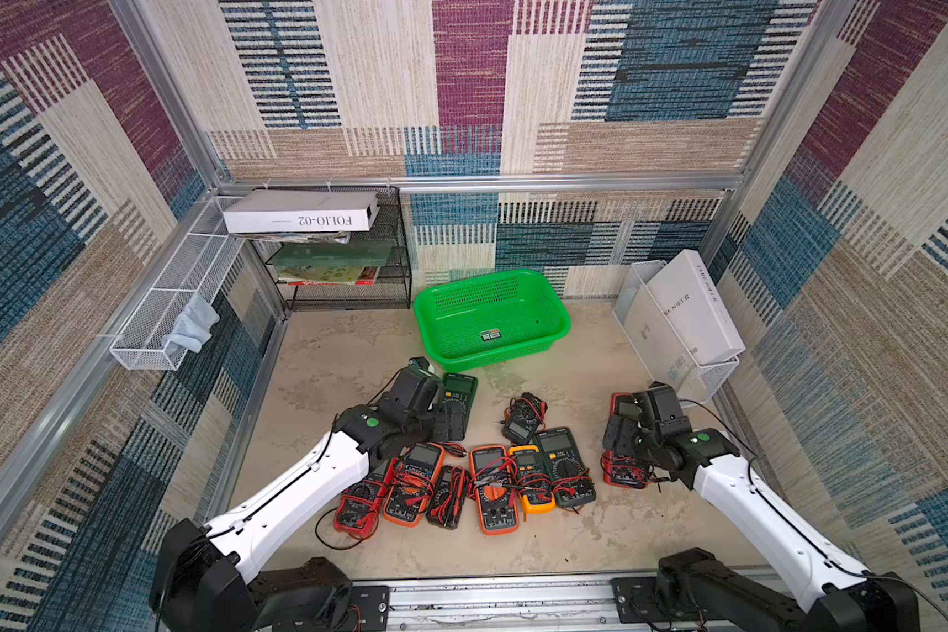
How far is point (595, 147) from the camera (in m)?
0.920
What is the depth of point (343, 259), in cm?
95.3
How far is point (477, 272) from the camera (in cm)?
118.9
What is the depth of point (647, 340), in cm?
104.6
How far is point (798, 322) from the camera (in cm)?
83.8
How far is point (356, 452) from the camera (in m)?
0.519
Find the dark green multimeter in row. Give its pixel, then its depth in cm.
(573, 484), 86.2 cm
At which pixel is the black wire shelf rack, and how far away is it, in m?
(395, 284), 1.036 m
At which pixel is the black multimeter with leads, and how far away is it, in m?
(448, 498), 0.833 m
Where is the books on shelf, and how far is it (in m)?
(306, 259), 0.955 m
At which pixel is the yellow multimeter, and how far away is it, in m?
(536, 490), 0.843 m
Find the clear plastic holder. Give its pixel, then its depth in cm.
(678, 319), 98.2 cm
